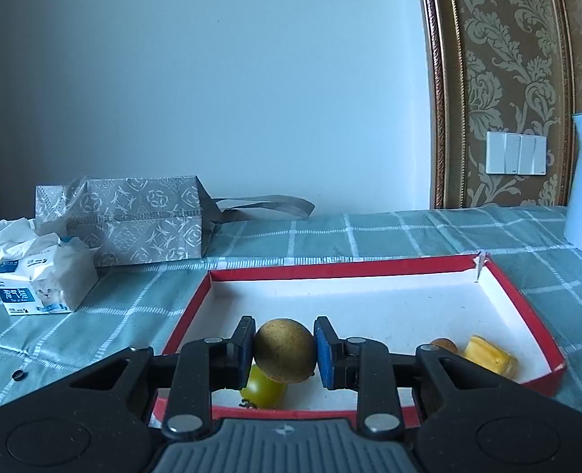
> Depth to the point at (360,99), please. I need it in centimetres.
approximately 66.2 cm
> i need the depth for the point at (321,211)
I need it in centimetres.
approximately 76.1 cm
> What's the distance from my viewpoint to the point at (431,295)? I need it in centimetres.
approximately 33.8 cm
